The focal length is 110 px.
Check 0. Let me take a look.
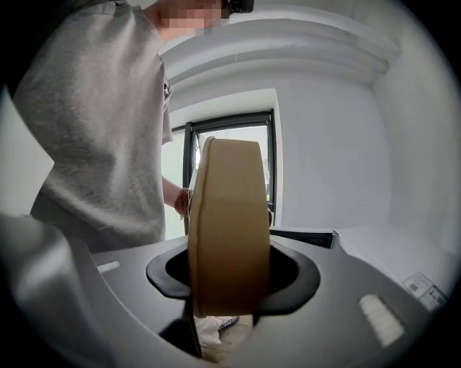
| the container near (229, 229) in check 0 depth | 8.2cm |
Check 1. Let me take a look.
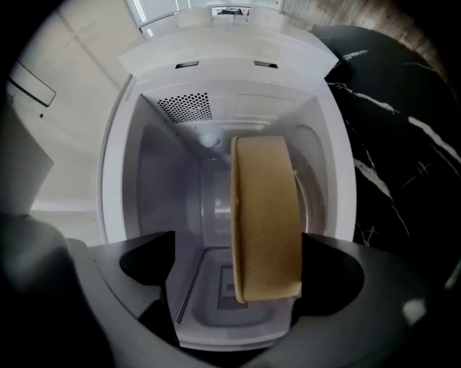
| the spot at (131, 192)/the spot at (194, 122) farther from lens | the spot at (194, 122) |
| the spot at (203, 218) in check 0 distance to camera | 8.2cm |
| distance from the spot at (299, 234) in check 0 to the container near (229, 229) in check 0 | 33.7cm |
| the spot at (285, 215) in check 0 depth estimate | 60.6cm |
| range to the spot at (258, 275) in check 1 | 7.2cm |
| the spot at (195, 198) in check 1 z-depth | 27.7cm |
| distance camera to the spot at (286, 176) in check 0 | 60.8cm |
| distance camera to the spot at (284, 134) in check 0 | 61.0cm |
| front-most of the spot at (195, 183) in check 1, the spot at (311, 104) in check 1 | the spot at (311, 104) in check 1 |
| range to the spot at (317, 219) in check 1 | 9.4cm |
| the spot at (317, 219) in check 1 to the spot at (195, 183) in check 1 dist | 26.3cm |
